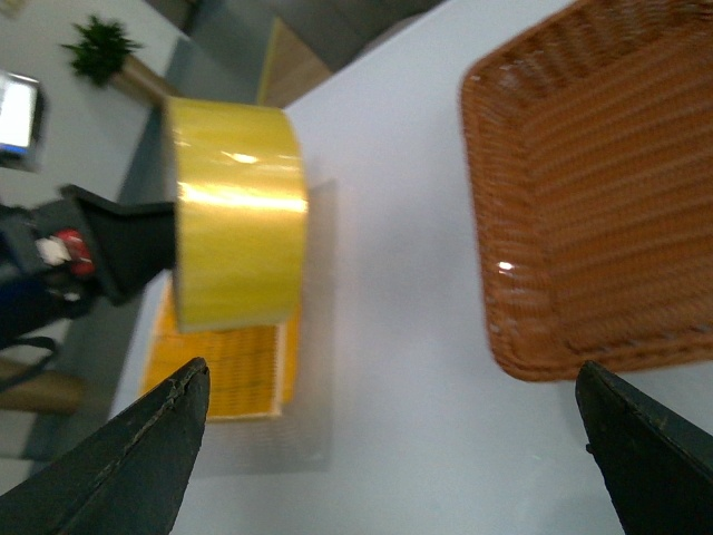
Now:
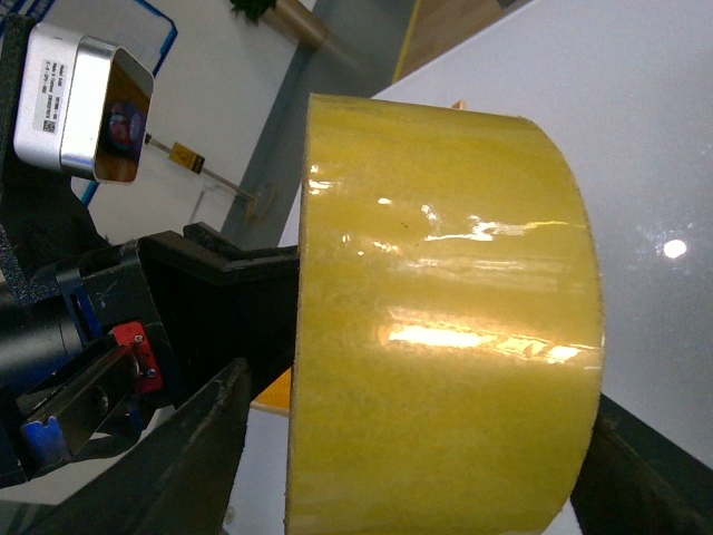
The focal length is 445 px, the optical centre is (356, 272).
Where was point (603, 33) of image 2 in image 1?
[394, 91]
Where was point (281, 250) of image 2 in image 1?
[153, 211]
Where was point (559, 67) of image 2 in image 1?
[369, 115]
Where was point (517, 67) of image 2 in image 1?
[340, 117]
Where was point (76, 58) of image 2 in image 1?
[7, 87]
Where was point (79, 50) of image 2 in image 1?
[9, 82]
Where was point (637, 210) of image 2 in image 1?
[426, 208]
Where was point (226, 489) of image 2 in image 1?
on the gripper
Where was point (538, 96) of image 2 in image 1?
[356, 137]
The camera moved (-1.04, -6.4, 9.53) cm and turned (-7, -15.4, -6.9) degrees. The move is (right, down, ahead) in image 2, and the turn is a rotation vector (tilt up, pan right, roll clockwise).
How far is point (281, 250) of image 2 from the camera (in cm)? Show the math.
Match in image 1: (153, 211)
Lens distortion: small
Without the rotation = (153, 211) rotated by (7, 15.4, 6.9) degrees = (292, 145)
Parallax in y = 145 - 250 = -105 px
Pixels from centre = 145 - 272 = -127 px
Depth = (focal length · move down - pixels from centre · move ahead) / parallax = (445 · (-6.4) - (-127) · 9.53) / (-105) = (-2848 - (-1210.31)) / (-105) = -1637.69 / (-105) = 15.6 cm
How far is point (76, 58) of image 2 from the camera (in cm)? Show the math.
Match in image 1: (7, 87)
Lens distortion: small
Without the rotation = (7, 87) rotated by (7, 15.4, 6.9) degrees = (180, 22)
Parallax in x = 180 - 76 = 104 px
Pixels from centre = 180 - 356 = -176 px
Depth = (focal length · move right - pixels from centre · move ahead) / parallax = (445 · (-1.04) - (-176) · 9.53) / 104 = (-462.8 - (-1677.28)) / 104 = 1214.48 / 104 = 11.7 cm
